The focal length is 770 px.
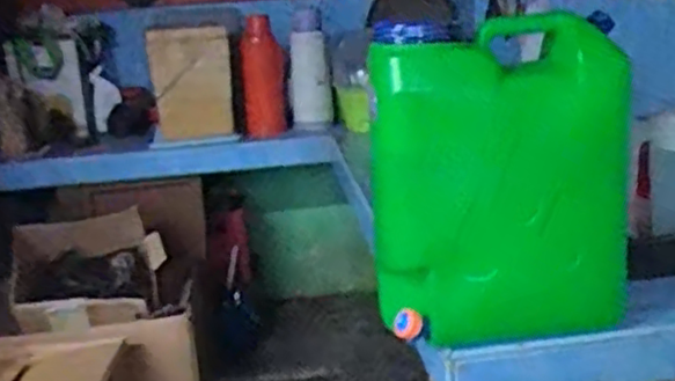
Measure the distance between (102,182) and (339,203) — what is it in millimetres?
864

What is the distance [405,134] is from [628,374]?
45.2 centimetres

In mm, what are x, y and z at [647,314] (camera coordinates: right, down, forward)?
(433, 173, 1064)

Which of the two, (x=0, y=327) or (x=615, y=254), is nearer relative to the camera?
(x=615, y=254)

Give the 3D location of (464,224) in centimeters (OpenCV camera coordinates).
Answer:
(15.6, 4.1, 93.9)

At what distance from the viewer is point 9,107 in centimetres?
235.8

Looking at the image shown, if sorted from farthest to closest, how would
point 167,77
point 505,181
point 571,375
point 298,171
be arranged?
1. point 298,171
2. point 167,77
3. point 571,375
4. point 505,181

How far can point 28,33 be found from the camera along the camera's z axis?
218.5 cm

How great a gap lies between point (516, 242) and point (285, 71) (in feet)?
4.962

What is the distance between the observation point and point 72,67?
2428 mm

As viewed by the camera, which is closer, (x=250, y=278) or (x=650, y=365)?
(x=650, y=365)

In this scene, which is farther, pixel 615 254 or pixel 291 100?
pixel 291 100

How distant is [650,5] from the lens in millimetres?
1524

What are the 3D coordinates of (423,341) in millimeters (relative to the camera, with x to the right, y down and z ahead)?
(113, 198, 1016)

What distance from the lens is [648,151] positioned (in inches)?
45.34

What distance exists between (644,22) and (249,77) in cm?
119.5

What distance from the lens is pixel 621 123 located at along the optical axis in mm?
955

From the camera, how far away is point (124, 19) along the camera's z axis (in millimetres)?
2507

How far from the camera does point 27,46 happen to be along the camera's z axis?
2219 millimetres

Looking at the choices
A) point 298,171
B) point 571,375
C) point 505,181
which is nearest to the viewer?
point 505,181

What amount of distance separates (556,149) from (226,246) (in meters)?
1.912

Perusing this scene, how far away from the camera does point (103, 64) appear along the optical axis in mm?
2558

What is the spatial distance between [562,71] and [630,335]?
375mm
